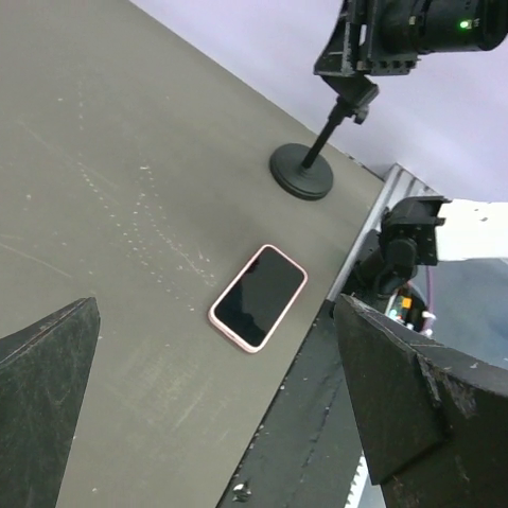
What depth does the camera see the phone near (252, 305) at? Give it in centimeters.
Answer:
51.2 cm.
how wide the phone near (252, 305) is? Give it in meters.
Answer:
0.075 m.
